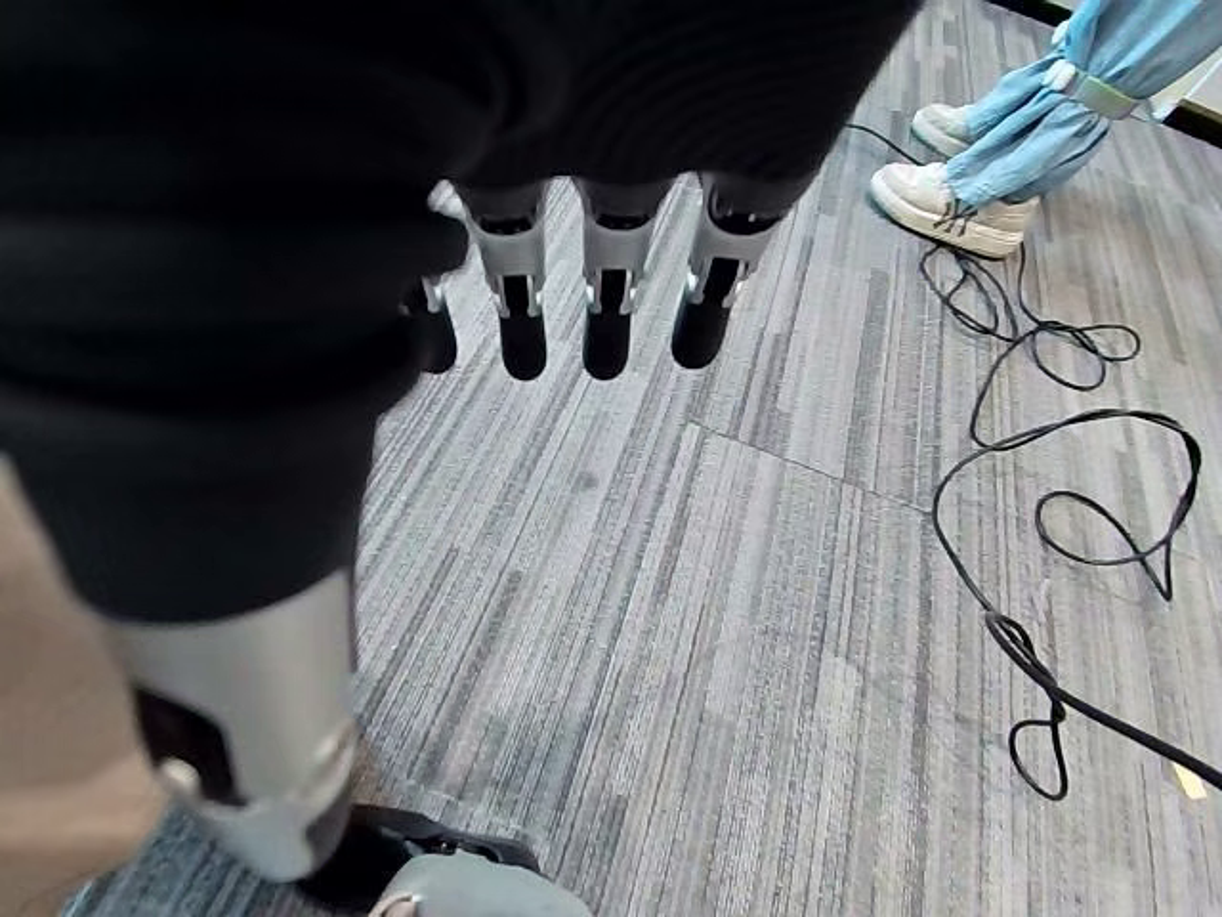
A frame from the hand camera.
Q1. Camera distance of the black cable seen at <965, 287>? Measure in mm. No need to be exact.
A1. It's about 57 mm away.

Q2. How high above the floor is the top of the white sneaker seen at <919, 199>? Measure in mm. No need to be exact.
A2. It reaches 573 mm.

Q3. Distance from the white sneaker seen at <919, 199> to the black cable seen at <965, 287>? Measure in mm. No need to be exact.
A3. That's roughly 9 mm.

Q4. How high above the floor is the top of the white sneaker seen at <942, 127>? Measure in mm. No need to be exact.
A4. It reaches 578 mm.

